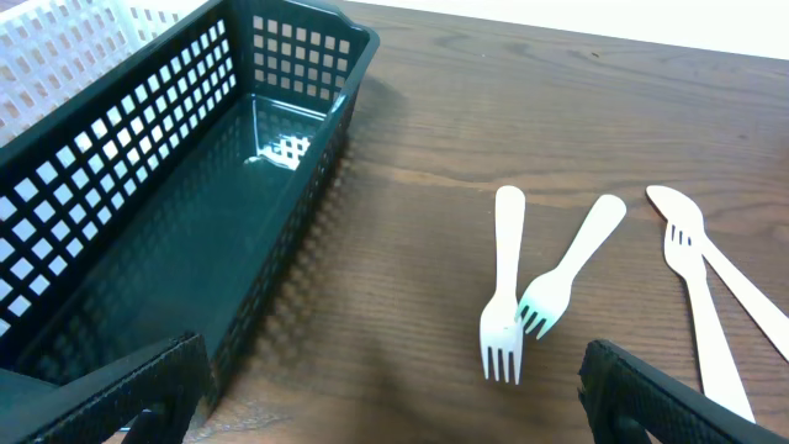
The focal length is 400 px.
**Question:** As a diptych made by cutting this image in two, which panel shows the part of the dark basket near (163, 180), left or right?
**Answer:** left

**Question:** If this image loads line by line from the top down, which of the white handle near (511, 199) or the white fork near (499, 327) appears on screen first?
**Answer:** the white handle

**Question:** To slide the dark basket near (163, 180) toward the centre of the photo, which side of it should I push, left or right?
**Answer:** left

